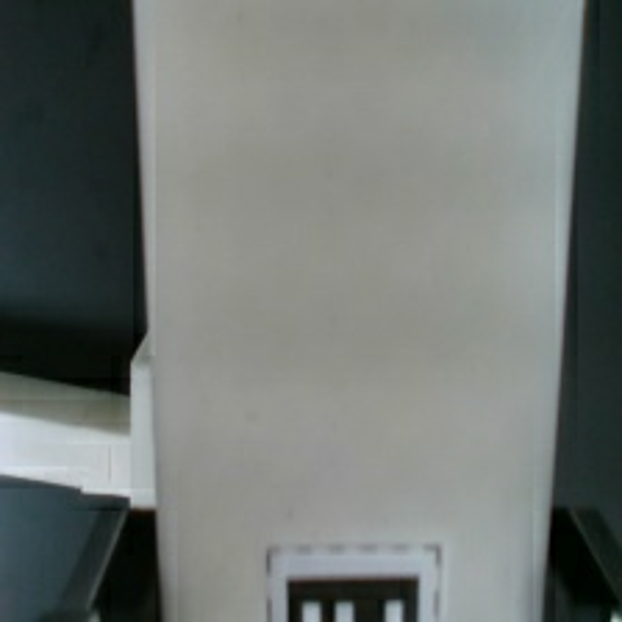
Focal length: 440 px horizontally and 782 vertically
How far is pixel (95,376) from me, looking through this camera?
10.3 in.

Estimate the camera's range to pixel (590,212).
It's roughly 10.4 in from the lens.

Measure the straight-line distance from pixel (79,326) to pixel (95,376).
It's about 0.7 in.

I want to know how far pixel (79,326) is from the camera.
About 10.1 in.

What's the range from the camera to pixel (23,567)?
10.8 in or so.

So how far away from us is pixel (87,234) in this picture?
Looks like 9.8 in.

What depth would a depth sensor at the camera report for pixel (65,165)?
Depth: 9.6 in.

